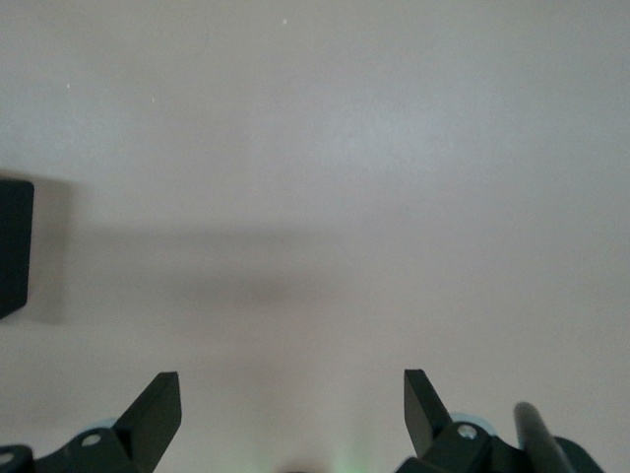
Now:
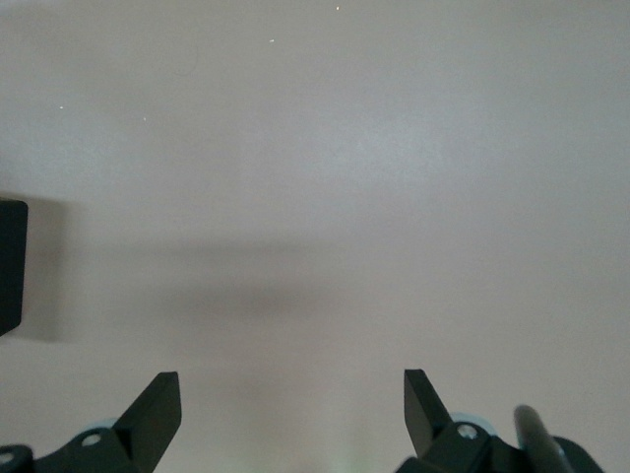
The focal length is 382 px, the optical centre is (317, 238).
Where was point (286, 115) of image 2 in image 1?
[298, 99]
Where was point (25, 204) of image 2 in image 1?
[31, 184]
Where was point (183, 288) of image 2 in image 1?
[189, 272]
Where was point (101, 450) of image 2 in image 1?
on the gripper
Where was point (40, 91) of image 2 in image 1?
[47, 68]
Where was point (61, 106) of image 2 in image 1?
[68, 85]
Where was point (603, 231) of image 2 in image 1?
[614, 223]
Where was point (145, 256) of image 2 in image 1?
[151, 240]
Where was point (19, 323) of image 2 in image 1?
[24, 304]
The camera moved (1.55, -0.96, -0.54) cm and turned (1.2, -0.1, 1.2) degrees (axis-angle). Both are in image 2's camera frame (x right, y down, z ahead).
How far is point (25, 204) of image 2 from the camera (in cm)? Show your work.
In image 1: (31, 184)
Lens distortion: small
Without the rotation = (31, 184) rotated by (-1.2, 0.1, -1.2) degrees = (32, 198)
Parallax in x = 32 − 25 = 7 px, too small to triangulate
Depth by eye ≈ 62.5 cm
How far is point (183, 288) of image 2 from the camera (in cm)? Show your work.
In image 1: (189, 272)
Lens distortion: small
Without the rotation = (189, 272) rotated by (-1.2, 0.1, -1.2) degrees = (190, 283)
Parallax in x = 190 − 183 = 7 px, too small to triangulate
Depth by eye ≈ 65.4 cm
